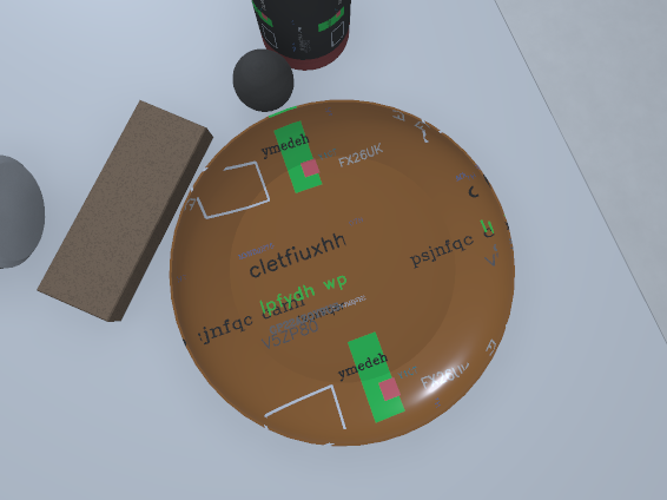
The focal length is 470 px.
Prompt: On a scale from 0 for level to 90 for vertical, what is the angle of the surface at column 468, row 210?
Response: Approximately 31 deg

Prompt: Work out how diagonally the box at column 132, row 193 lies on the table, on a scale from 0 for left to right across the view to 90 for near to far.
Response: Approximately 67 deg

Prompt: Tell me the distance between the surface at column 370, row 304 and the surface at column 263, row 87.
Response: Approximately 0.152 metres

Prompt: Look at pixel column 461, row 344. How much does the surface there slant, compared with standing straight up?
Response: Approximately 59 deg

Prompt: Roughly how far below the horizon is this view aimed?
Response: Approximately 84 deg

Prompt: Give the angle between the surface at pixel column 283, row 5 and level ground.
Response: Approximately 90 deg

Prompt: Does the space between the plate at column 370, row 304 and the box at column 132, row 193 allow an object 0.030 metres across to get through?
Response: No

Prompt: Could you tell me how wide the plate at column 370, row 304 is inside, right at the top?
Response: Approximately 0.204 metres

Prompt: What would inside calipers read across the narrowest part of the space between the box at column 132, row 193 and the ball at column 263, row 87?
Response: Approximately 0.028 metres

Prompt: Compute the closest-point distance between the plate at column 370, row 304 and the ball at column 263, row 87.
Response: Approximately 0.008 metres

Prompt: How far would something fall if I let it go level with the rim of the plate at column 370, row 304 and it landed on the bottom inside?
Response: Approximately 0.024 metres

